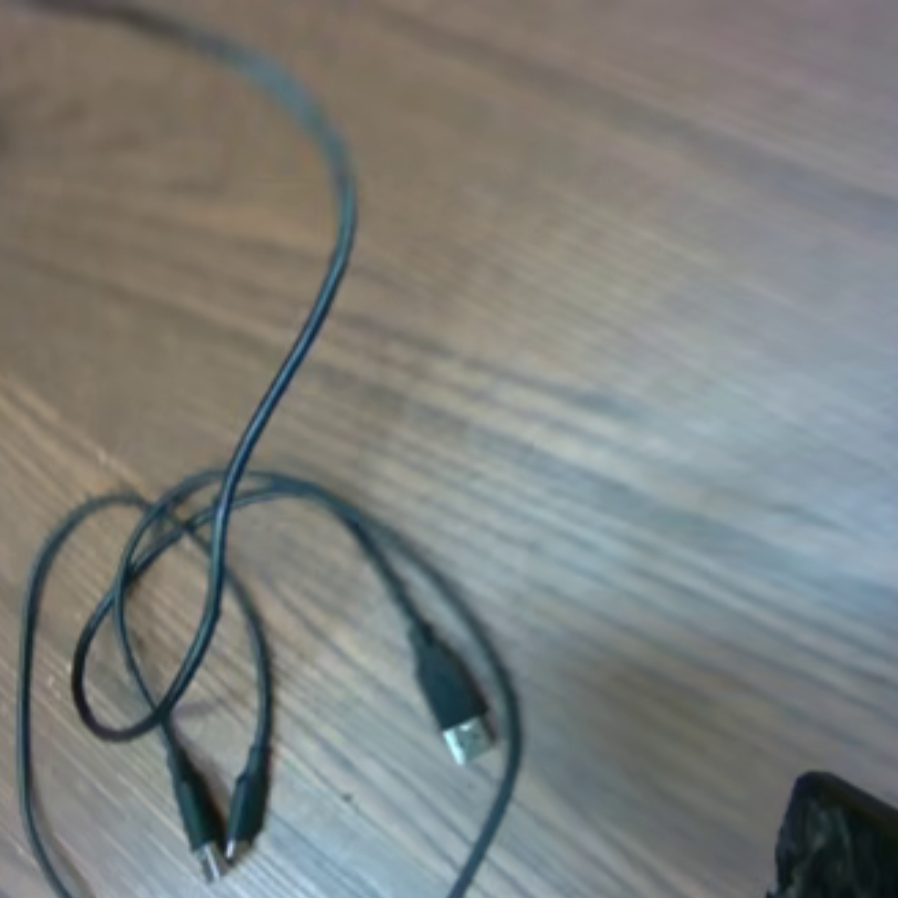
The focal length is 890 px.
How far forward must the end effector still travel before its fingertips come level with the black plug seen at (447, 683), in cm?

around 18.0 cm

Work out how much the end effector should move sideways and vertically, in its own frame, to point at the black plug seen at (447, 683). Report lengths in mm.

right: 32 mm; down: 117 mm

